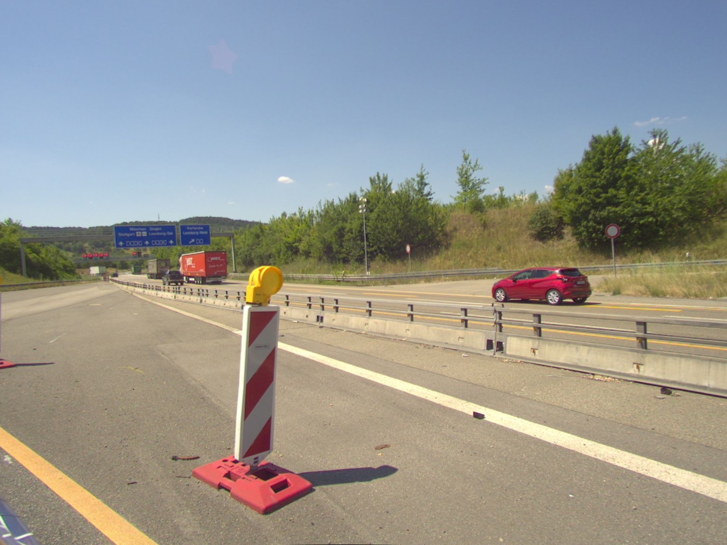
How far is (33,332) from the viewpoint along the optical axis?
43.0ft

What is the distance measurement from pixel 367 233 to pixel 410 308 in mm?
28207

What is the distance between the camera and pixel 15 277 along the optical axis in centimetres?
6547

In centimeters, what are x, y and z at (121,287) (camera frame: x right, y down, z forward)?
(-2861, 171, 5257)

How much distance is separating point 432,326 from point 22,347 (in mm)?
9357

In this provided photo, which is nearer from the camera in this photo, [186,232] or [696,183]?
[696,183]

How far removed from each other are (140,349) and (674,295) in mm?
20617

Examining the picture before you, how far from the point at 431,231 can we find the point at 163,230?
161 ft

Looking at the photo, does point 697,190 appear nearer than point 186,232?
Yes

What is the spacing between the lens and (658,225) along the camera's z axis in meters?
34.2

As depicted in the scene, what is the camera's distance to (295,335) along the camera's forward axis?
458 inches

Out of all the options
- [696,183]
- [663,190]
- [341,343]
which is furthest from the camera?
[663,190]

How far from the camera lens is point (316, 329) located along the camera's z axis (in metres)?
12.6

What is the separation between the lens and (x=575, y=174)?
38847mm

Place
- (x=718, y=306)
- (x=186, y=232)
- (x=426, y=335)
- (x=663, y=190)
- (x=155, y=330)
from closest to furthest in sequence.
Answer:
1. (x=426, y=335)
2. (x=155, y=330)
3. (x=718, y=306)
4. (x=663, y=190)
5. (x=186, y=232)

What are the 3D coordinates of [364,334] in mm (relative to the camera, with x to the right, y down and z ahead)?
(16, 1461, 10894)

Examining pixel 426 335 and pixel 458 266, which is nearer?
pixel 426 335

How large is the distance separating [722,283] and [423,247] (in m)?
28.4

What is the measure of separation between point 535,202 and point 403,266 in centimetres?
1612

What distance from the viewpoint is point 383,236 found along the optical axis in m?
45.1

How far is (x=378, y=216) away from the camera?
157ft

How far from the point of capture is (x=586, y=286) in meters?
16.2

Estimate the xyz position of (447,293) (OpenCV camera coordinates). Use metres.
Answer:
(5.75, 1.39, 31.27)
